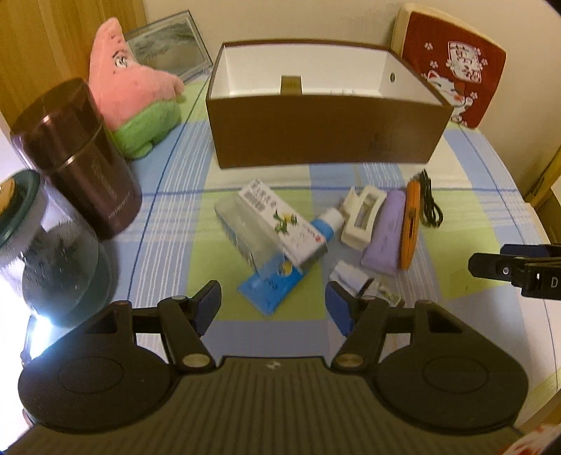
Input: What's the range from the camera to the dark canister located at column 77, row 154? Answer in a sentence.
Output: The range from the camera to the dark canister located at column 77, row 154 is 20.0 cm.
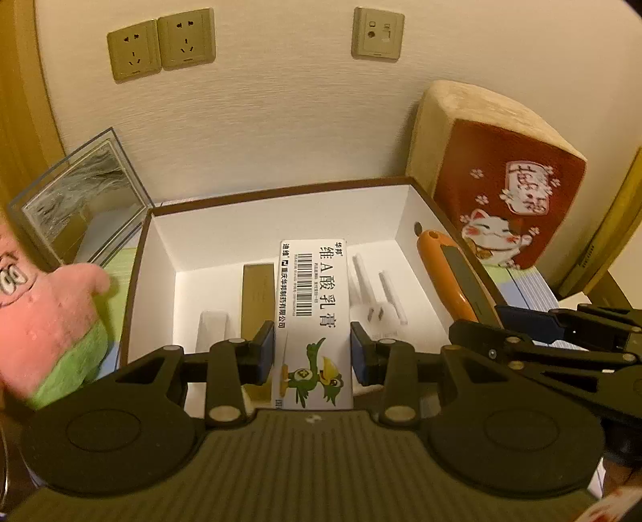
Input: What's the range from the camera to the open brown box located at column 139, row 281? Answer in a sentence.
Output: The range from the camera to the open brown box located at column 139, row 281 is 25.7 cm.
